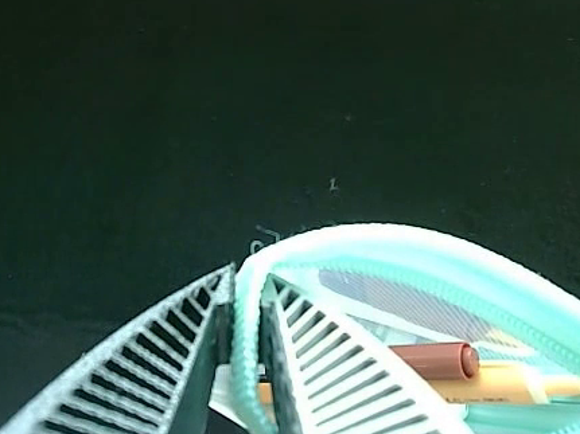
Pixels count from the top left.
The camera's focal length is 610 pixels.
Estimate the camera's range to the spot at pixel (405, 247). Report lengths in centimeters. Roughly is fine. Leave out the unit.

13

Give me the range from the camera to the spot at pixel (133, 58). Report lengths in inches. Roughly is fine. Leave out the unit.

14

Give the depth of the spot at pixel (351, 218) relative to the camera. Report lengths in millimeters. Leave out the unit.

310

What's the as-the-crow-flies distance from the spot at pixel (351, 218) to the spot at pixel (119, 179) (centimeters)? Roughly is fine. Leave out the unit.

12

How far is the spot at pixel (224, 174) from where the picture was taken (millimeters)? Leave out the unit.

321

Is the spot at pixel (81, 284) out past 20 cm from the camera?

yep

